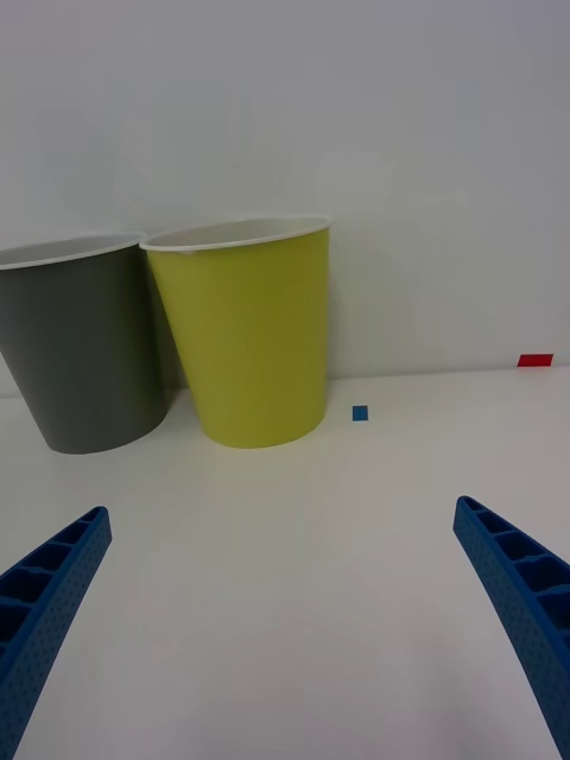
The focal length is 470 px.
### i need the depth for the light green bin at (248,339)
The camera is 46.2 cm from the light green bin at (248,339).

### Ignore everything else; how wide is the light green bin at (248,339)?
I'd estimate 16.9 cm.

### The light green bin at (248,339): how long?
About 28.6 cm, I think.

